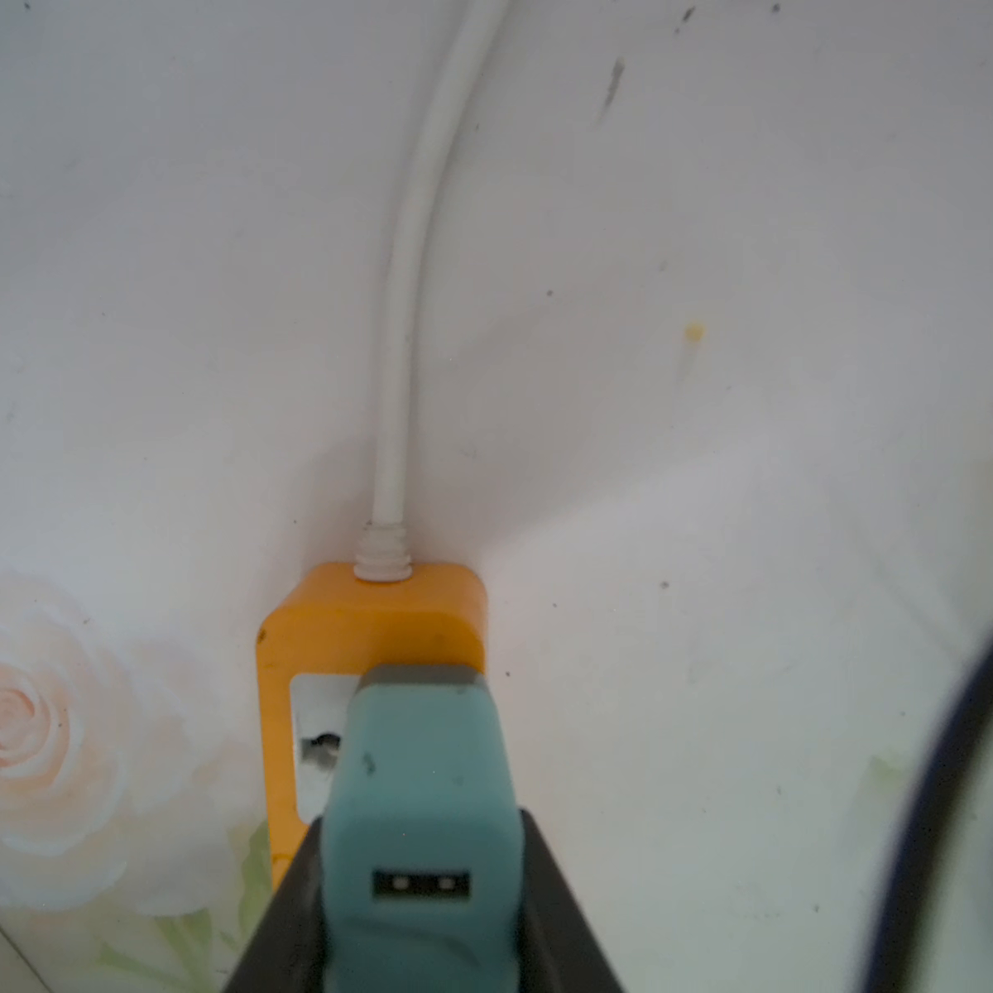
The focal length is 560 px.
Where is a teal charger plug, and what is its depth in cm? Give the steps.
Pixel: (419, 842)
Opposite edges: (322, 829), (523, 829)
Span in the image = 523 - 322 = 201 px
True span ~ 2.7 cm
Depth = focal length * true span / span in the image = 560 * 2.7 / 201 = 7.5 cm
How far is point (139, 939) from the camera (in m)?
0.184
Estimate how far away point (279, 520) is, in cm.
14.9
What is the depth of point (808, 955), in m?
0.158
